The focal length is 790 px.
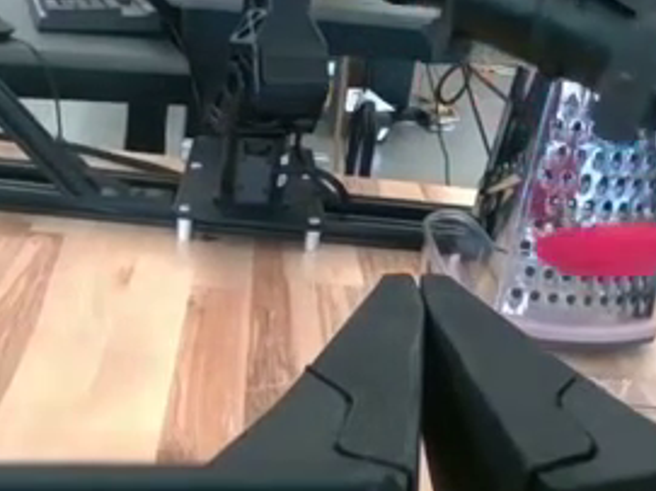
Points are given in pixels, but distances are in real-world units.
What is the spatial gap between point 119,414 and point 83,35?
27.22 inches

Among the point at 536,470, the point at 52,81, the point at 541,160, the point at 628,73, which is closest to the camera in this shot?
the point at 536,470

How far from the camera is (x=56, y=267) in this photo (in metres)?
0.575

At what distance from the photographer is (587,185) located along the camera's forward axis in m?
0.531

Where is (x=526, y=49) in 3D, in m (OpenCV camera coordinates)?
(0.103, -0.101, 0.396)

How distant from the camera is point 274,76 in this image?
1.965 feet

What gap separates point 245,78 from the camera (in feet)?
2.018

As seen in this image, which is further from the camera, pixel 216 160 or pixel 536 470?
pixel 216 160

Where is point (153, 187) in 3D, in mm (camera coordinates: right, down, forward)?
(-154, -52, 694)

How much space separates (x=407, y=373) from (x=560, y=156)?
1.571 feet

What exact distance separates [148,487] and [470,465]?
4.8 centimetres

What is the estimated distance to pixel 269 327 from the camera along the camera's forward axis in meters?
0.541

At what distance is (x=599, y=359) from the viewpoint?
0.554 meters

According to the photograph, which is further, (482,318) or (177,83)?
(177,83)

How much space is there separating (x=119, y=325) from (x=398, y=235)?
0.267m

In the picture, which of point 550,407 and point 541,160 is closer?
point 550,407

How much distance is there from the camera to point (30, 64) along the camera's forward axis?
0.880 meters

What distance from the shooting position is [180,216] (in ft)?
2.135

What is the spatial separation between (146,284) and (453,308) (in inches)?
19.72

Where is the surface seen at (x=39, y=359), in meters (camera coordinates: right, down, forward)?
(-0.169, 0.066, 0.472)

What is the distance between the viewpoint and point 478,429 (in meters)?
0.074

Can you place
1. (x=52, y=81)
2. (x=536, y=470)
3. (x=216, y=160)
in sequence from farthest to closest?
(x=52, y=81), (x=216, y=160), (x=536, y=470)

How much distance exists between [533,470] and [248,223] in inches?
23.82
